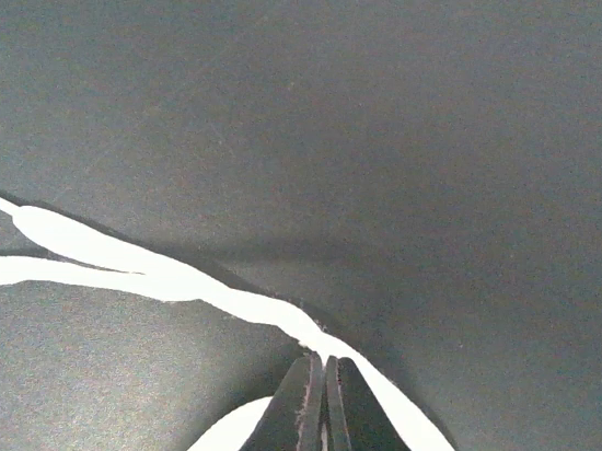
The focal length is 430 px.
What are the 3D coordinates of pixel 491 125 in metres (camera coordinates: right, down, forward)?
(0.058, -0.030, 0.129)

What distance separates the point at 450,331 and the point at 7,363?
13.1 cm

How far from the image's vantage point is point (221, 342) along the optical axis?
126 mm

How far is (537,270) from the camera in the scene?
12.7cm

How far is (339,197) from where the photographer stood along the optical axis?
12.8 centimetres

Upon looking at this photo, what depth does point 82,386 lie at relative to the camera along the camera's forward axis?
0.13 meters

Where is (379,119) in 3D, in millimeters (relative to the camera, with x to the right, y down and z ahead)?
(24, -32, 129)

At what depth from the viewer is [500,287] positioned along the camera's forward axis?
127 mm

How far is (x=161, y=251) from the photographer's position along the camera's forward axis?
0.417 feet

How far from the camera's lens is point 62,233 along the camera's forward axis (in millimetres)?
127

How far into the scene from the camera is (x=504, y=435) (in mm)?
126

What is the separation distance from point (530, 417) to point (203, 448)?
0.10 metres

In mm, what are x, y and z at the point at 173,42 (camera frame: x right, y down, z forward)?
(-38, -55, 129)

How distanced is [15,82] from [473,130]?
0.14 m

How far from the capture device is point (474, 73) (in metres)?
0.13

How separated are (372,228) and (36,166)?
0.10 meters

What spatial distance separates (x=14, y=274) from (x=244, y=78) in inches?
3.51

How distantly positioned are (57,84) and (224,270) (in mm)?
75
